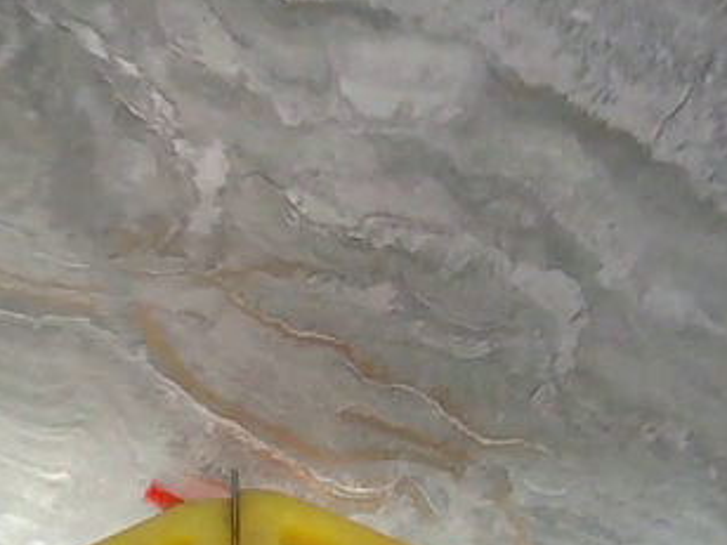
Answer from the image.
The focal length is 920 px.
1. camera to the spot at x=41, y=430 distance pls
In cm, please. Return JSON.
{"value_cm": 15.7}
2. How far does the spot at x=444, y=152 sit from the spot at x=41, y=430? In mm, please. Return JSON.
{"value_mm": 85}
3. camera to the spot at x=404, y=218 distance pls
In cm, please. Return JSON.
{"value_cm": 15.9}
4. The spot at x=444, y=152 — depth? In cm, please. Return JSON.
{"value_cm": 15.9}
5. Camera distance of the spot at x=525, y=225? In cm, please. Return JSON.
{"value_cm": 16.0}
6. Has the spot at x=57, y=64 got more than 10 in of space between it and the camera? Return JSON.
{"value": false}
